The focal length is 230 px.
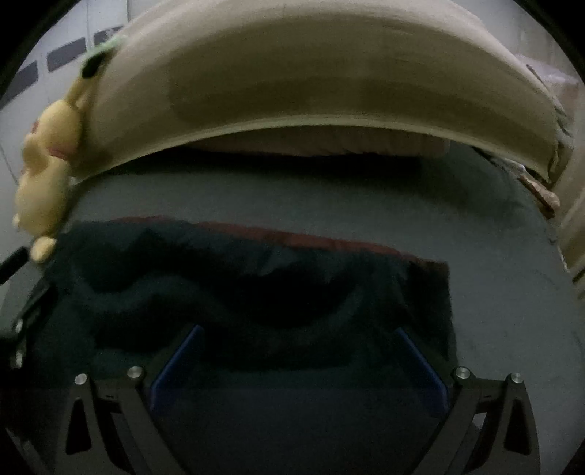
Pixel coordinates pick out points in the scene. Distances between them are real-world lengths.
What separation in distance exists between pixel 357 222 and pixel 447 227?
0.544 ft

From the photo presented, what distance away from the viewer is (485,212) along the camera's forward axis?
343mm

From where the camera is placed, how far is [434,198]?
350 millimetres

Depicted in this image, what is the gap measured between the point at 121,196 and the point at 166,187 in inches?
4.77

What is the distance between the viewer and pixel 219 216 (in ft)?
1.01

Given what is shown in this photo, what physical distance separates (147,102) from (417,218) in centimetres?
49.3

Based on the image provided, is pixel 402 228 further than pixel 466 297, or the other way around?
pixel 402 228

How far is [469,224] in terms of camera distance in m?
0.32

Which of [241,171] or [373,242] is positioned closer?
[373,242]

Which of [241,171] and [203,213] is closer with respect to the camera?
[203,213]

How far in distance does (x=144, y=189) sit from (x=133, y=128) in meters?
0.13

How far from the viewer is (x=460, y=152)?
20.28 inches

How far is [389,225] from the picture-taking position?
0.995 ft

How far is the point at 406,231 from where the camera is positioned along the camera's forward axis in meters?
0.30

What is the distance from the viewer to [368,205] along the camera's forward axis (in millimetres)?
326

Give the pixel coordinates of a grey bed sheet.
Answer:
[494, 274]

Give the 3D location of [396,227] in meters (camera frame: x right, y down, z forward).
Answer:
(0.148, -0.044, 0.302)

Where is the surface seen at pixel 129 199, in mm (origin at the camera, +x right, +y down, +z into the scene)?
(-328, -115, 344)
